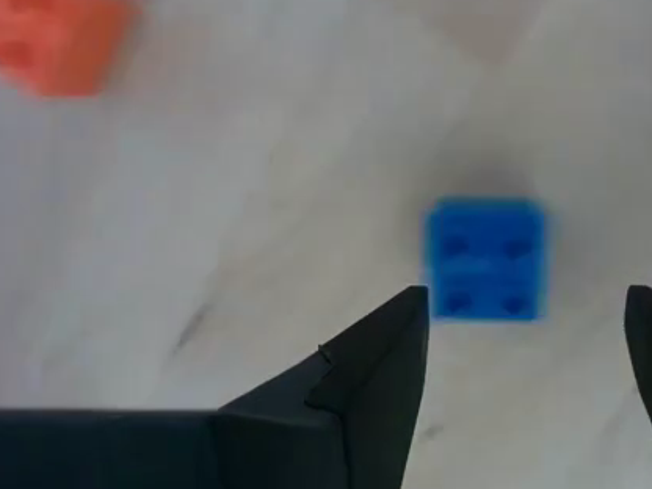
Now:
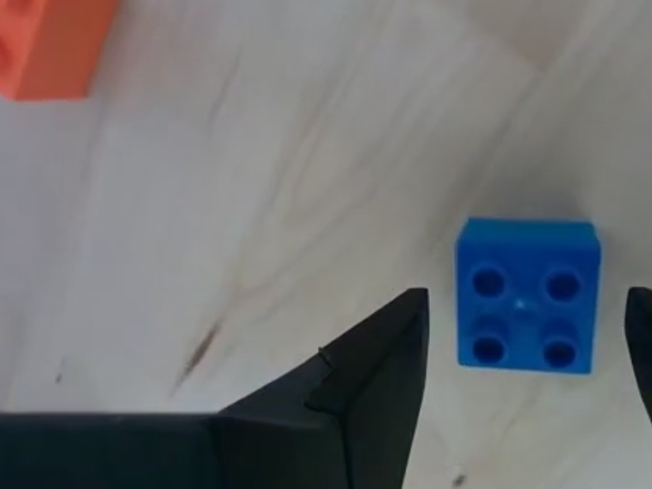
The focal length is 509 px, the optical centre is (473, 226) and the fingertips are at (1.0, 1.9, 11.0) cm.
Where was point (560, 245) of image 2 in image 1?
[513, 217]
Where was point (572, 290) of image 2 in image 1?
[524, 254]
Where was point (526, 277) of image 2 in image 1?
[486, 244]
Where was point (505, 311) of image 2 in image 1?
[467, 269]
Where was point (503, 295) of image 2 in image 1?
[465, 255]
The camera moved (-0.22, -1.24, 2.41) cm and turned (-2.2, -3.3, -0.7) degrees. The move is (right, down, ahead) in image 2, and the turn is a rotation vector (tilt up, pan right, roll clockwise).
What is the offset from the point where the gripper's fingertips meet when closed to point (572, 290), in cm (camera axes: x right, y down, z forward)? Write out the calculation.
Same point in image 1: (524, 254)
Lens distortion: small
With the camera's turn undone = (524, 254) rotated by (2.2, 3.3, 0.7) degrees = (553, 235)
Disparity in y = 235 - 290 = -55 px
Pixels from centre = 235 - 226 = 9 px
Depth = (focal length · move down - pixels from centre · move ahead) / disparity = (509 · (-1.24) - 9 · 2.41) / (-55) = (-631.16 - 21.69) / (-55) = -652.85 / (-55) = 11.9 cm
Right of the camera = (x - centre x) · depth / focal length = (572 - 473) · 11.9 / 509 = 2.3 cm
Down from the camera = (y - centre y) · depth / focal length = (290 - 226) · 11.9 / 509 = 1.5 cm
Offset = (right, down, depth) - fingertips = (2.3, 1.5, 11.9) - (1.0, 1.9, 11.0) = (1.3, -0.4, 0.9) cm
Is that point where the fingertips would close? maybe
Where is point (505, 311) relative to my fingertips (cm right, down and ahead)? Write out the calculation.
Same point in image 1: (467, 269)
Lens distortion: small
With the camera's turn undone = (467, 269) rotated by (2.2, 3.3, 0.7) degrees = (496, 249)
Disparity in y = 249 - 311 = -62 px
Pixels from centre = 249 - 226 = 23 px
Depth = (focal length · move down - pixels from centre · move ahead) / disparity = (509 · (-1.24) - 23 · 2.41) / (-62) = (-631.16 - 55.43) / (-62) = -686.59 / (-62) = 11.1 cm
Right of the camera = (x - centre x) · depth / focal length = (505 - 473) · 11.1 / 509 = 0.7 cm
Down from the camera = (y - centre y) · depth / focal length = (311 - 226) · 11.1 / 509 = 1.9 cm
Offset = (right, down, depth) - fingertips = (0.7, 1.9, 11.1) - (1.0, 1.9, 11.0) = (-0.3, 0.0, 0.1) cm
Is that point where the fingertips would close? yes
